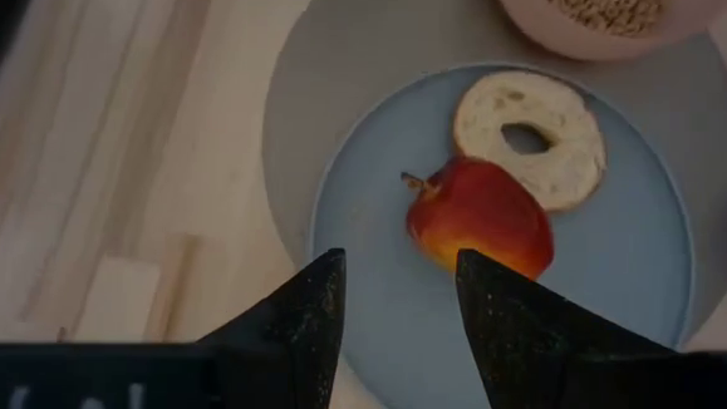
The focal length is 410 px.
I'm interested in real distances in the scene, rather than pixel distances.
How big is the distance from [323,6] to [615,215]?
270 millimetres

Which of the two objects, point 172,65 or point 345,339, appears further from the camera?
point 172,65

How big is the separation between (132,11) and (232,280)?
219 mm

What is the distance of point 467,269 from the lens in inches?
3.80

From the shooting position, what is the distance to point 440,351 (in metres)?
0.274

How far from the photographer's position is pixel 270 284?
283 millimetres

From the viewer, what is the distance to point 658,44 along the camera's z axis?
0.258 m

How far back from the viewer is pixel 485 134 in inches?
11.16

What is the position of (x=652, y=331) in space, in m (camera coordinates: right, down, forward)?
(0.202, 0.089, 0.278)

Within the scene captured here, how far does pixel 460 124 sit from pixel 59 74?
0.294 metres

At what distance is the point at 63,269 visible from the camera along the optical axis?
0.910 feet

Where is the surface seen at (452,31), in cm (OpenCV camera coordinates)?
(7.0, -13.5, 31.5)

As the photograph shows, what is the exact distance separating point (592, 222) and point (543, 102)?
0.311 feet

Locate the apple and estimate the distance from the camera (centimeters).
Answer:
(480, 216), 22.3 centimeters

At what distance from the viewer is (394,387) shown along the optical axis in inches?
10.36

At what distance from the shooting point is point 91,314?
274 mm

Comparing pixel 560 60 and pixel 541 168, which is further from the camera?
pixel 560 60

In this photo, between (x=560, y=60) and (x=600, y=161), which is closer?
(x=600, y=161)
